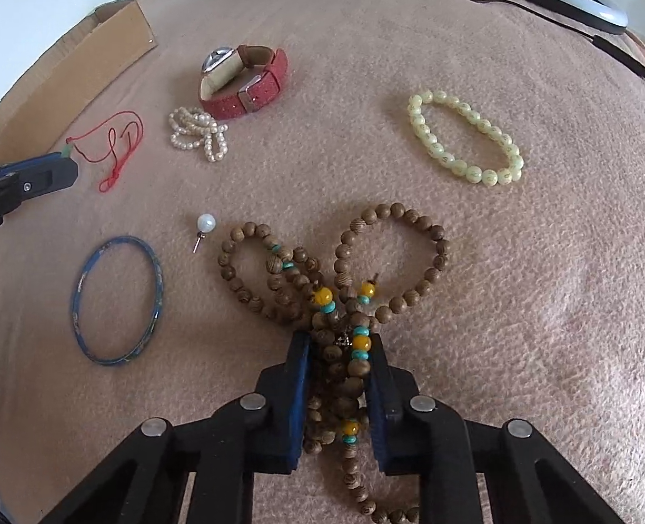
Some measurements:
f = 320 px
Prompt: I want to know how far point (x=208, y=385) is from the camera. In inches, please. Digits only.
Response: 4.8

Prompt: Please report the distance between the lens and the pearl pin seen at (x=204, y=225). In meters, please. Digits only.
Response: 0.145

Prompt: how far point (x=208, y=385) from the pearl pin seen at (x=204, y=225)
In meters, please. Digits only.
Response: 0.073

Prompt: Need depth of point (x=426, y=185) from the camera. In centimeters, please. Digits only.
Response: 14.1

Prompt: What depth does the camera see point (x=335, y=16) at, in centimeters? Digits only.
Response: 21.8

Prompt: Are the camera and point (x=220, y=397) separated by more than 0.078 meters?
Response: Yep.

